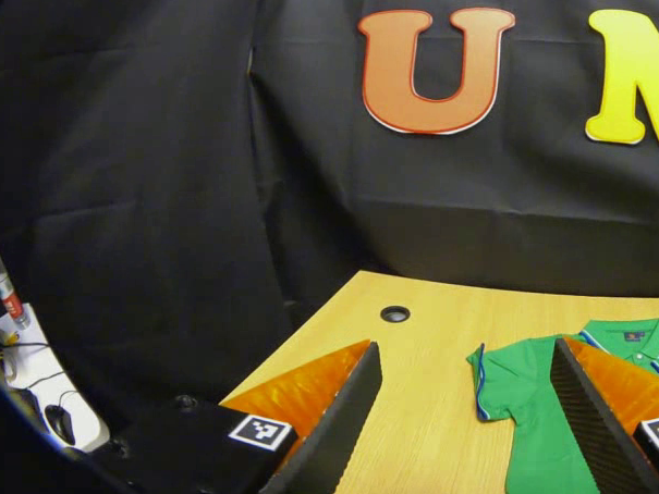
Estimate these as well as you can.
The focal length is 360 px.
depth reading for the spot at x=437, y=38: 0.511 m.
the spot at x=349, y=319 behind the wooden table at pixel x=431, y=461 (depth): 0.292 m.
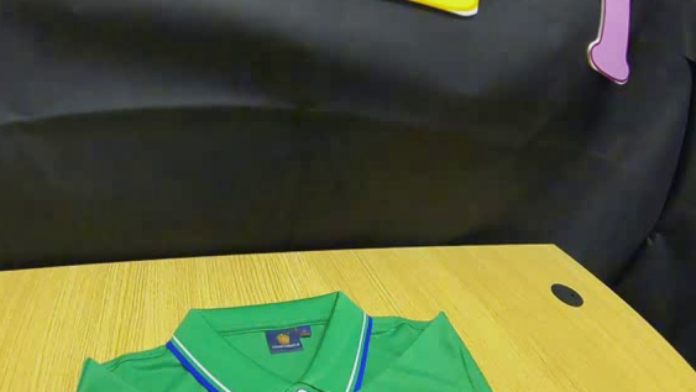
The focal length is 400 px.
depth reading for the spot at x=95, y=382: 0.188 m.
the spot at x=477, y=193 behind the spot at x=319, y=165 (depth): 0.098 m.
